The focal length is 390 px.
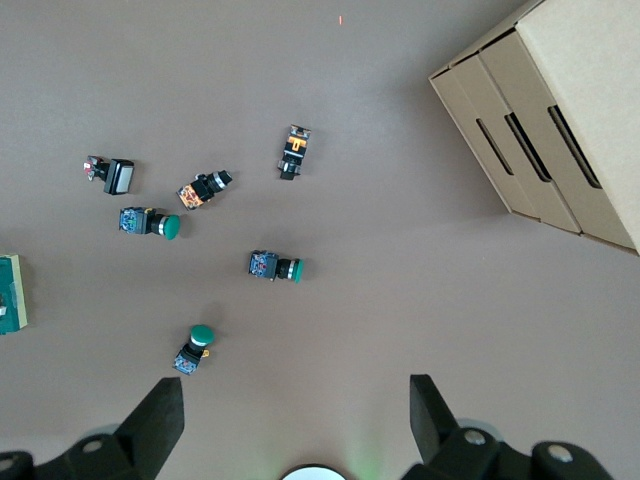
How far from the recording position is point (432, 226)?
0.603 metres

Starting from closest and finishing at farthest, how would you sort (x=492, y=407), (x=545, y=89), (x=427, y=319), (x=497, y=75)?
(x=545, y=89) < (x=497, y=75) < (x=427, y=319) < (x=492, y=407)

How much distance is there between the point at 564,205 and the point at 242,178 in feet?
1.377

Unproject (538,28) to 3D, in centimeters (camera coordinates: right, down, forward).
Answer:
(17.4, -17.1, 30.8)

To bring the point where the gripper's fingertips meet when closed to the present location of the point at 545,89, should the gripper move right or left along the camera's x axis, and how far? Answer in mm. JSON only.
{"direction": "right", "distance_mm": 200}

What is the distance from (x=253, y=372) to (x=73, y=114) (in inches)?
19.01

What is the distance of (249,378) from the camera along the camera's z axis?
65.8 cm

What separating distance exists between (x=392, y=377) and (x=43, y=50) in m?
0.723

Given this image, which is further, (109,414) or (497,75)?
(109,414)

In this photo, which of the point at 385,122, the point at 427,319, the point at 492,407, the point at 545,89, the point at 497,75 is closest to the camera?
the point at 545,89

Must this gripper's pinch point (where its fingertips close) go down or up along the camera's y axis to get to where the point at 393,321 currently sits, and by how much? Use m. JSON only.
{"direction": "down", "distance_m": 0.072}

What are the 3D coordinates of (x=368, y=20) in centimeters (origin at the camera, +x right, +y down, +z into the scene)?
(6.4, -30.6, 53.2)

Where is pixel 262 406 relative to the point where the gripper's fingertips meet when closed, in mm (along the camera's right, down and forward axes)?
(-93, 228, 507)

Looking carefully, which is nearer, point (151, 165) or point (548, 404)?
point (151, 165)

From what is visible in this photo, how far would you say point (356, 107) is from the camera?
0.558m

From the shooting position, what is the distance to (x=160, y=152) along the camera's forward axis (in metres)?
0.567

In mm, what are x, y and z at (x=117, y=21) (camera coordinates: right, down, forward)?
(-281, -302, 525)

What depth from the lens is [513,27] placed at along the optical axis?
315mm

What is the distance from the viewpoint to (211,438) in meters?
0.684

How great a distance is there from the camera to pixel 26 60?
0.534 m

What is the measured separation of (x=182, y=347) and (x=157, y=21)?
490 millimetres

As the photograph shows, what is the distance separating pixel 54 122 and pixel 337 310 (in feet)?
1.662

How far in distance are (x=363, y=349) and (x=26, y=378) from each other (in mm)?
571

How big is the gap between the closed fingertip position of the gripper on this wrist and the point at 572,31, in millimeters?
344

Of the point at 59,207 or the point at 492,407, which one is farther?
the point at 492,407

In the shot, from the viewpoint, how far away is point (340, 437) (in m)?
0.690

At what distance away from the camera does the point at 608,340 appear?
0.656 m
